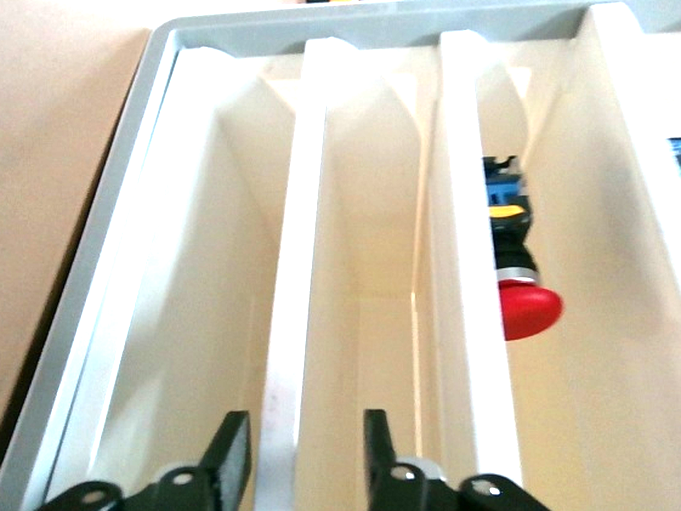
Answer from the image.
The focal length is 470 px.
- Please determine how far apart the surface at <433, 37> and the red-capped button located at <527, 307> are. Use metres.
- The vector from the surface at <433, 37> to the red-capped button located at <527, 307> has a length of 0.143 m.
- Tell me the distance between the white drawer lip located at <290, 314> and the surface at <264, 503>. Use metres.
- Straight-line distance, the white drawer lip located at <290, 314> to the surface at <264, 503>: 0.058 m.
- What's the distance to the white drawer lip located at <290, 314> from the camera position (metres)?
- The scene depth at the white drawer lip located at <290, 314> is 0.160 m.
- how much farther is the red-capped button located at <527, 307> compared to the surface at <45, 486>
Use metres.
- From the camera, the red-capped button located at <527, 307> is more distant than the surface at <45, 486> by 0.032 m.
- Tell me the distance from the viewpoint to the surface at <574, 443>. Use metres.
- The estimated depth of the surface at <574, 443> from the camera is 0.234 m.
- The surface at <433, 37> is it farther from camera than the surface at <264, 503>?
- Yes.
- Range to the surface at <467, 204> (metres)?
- Relative to the camera, the surface at <467, 204> sits at a depth of 0.174 m.
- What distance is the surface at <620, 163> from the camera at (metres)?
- The surface at <620, 163> lies at roughly 0.183 m from the camera.
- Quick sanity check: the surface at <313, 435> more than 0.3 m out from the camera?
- No.
